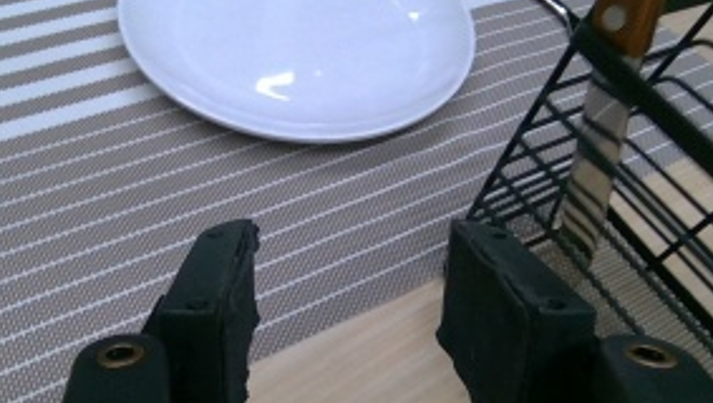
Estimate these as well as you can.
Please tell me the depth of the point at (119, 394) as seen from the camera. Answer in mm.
59 millimeters
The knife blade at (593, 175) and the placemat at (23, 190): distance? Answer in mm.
231 millimeters
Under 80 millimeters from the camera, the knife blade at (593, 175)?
No
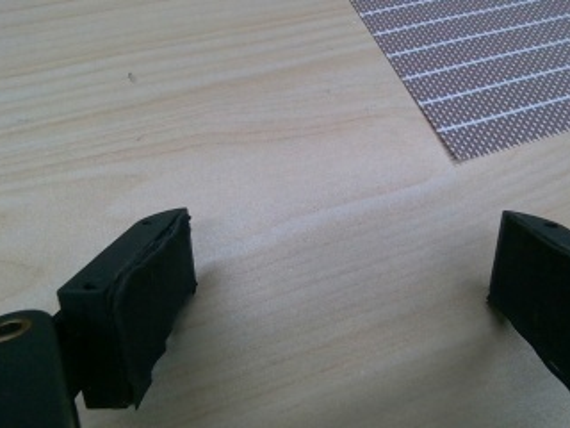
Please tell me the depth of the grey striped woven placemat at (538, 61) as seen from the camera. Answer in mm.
135 millimeters
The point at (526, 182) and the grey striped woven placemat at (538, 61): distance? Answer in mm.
56 millimeters
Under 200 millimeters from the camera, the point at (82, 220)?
Yes
